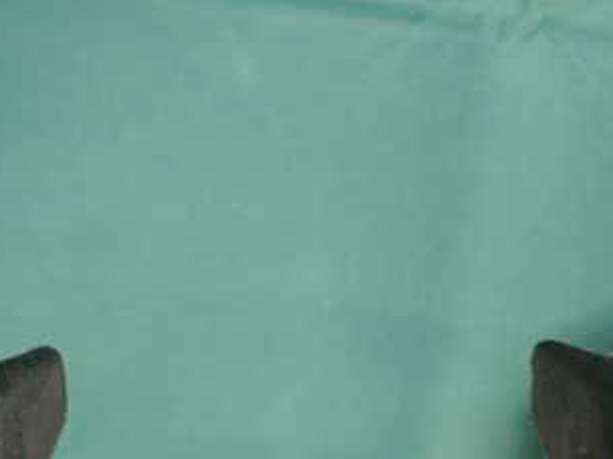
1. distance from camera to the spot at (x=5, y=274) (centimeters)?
37.7 centimeters
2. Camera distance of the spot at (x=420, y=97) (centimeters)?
36.0 centimeters
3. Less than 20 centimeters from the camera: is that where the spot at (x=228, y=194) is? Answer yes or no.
no
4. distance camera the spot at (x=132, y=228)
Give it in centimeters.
37.2 centimeters
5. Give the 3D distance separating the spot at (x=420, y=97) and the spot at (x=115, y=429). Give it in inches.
5.3 inches
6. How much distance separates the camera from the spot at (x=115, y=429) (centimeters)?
39.2 centimeters
